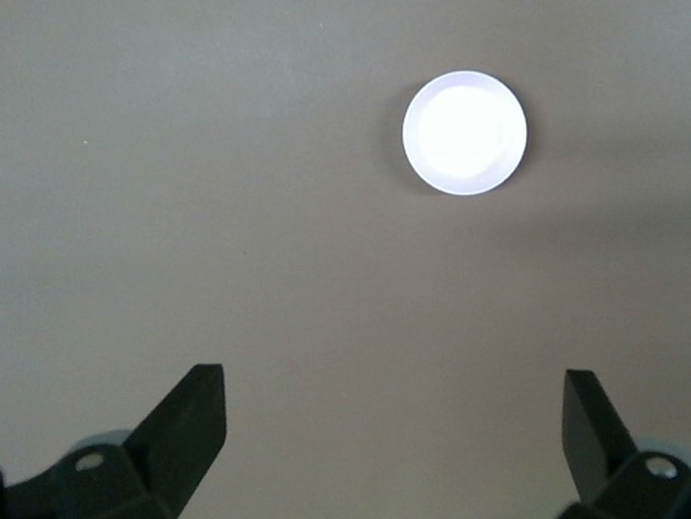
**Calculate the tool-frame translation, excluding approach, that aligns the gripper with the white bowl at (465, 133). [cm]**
You'd move 4.5 cm right and 7.7 cm up.

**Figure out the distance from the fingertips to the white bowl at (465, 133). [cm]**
Something like 44.7 cm.

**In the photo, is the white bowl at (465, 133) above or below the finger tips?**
In the photo, the white bowl at (465, 133) is above the finger tips.

